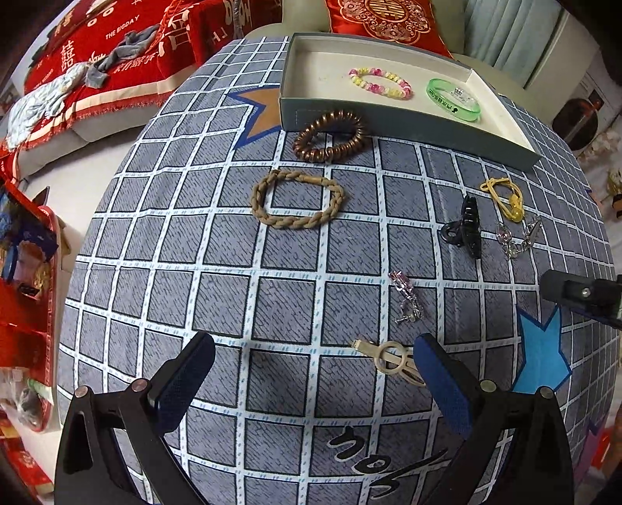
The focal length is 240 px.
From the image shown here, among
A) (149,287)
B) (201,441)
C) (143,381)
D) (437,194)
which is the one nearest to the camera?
(143,381)

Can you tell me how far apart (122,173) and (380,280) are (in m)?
0.250

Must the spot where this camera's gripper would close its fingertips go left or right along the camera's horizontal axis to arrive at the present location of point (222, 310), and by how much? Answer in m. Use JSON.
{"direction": "left", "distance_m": 0.054}

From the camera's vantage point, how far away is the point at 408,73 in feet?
0.763

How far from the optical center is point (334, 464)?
10.6 cm

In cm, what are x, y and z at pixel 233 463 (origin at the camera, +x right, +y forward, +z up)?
(-4.9, 10.4, -12.1)

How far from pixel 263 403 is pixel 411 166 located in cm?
20.1

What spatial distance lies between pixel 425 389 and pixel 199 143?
26.0 cm

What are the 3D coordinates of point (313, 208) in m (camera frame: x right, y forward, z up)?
(0.000, 0.157, 0.039)

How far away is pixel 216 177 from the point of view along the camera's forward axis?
0.538 feet

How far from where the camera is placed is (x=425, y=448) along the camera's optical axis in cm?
10.8

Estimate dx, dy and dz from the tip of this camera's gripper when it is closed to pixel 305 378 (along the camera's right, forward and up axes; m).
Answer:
(-0.004, -0.007, -0.028)

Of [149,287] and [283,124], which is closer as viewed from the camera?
[149,287]

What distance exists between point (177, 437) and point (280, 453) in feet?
0.223

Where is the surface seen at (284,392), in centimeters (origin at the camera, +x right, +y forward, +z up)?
(-1.7, 12.1, -7.1)

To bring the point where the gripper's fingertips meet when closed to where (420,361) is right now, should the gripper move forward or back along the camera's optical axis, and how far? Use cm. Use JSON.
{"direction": "back", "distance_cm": 3.2}

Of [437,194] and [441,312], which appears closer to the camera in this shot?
[441,312]

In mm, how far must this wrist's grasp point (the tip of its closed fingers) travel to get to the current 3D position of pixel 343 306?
22

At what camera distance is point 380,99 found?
0.199m

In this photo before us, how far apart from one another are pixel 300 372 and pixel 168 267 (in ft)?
0.360

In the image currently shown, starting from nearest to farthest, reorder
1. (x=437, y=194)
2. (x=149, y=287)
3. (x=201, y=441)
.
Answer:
(x=201, y=441), (x=149, y=287), (x=437, y=194)

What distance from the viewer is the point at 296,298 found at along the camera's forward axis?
0.453ft

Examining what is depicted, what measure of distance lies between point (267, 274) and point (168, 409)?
9.5cm

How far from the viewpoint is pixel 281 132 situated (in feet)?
0.593

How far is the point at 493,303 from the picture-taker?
140 millimetres

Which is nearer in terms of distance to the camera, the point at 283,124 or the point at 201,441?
the point at 201,441

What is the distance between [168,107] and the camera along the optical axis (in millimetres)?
195
